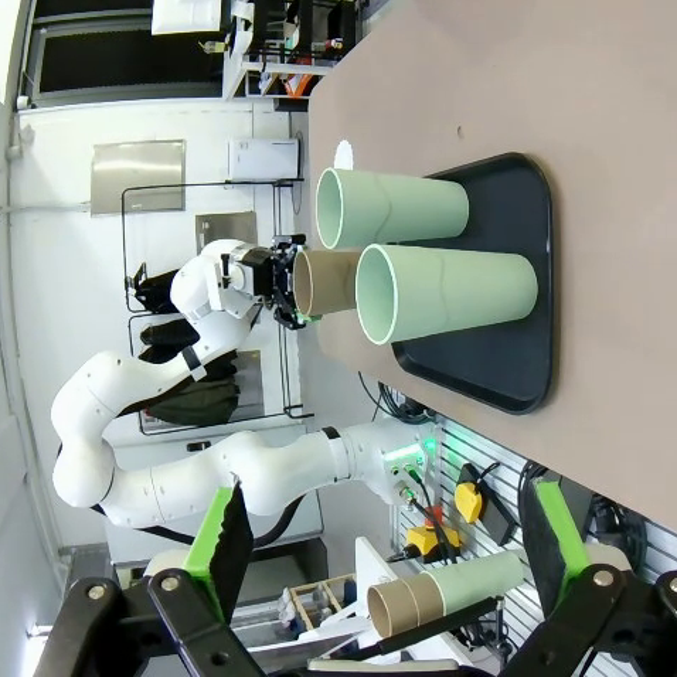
the pale green cup at 414,291 broader than 3 cm
True or false?
Answer: true
What depth does the camera see the tray at 499,366 at?
Answer: approximately 55.0 cm
I need the length of the pale green cup at 414,291.
Answer: approximately 17.2 cm
